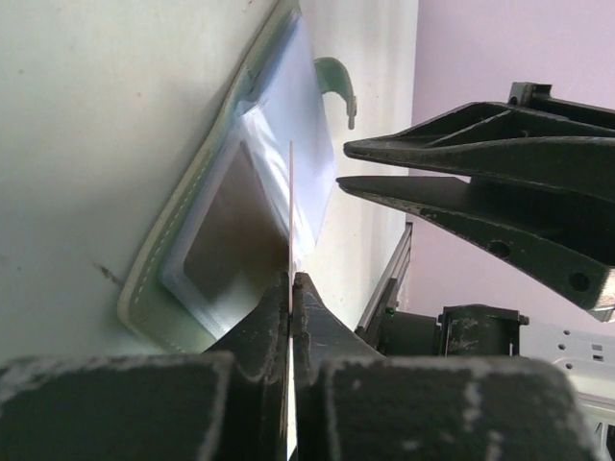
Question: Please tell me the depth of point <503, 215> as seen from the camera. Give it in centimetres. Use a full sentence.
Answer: Point <503, 215> sits 18.4cm from the camera.

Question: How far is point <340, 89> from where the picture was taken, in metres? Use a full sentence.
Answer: In camera coordinates, point <340, 89> has a depth of 0.222m.

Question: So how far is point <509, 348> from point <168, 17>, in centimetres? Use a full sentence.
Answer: A string stretched from point <509, 348> to point <168, 17> would measure 42.4cm.

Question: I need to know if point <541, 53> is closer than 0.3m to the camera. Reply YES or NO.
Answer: NO

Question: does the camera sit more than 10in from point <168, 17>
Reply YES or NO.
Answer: NO

